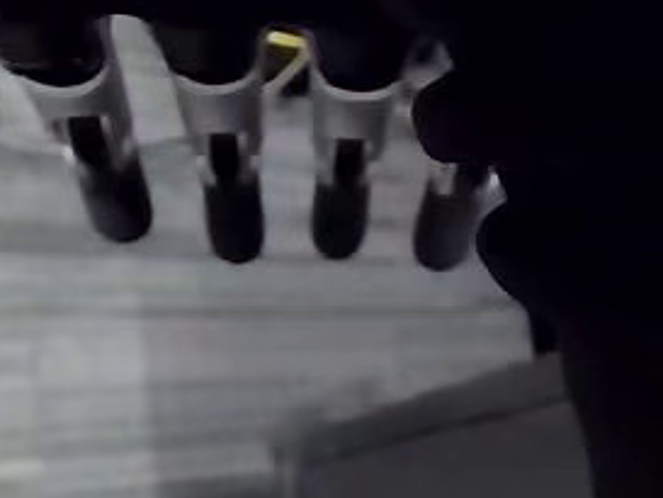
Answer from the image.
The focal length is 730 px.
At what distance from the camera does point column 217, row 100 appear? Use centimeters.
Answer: approx. 15.1 centimeters
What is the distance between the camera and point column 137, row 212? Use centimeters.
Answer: approx. 16.5 centimeters
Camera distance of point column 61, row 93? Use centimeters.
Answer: approx. 13.4 centimeters
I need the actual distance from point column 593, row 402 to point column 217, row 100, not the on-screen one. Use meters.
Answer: approx. 0.102 meters
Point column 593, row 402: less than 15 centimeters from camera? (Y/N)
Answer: Y
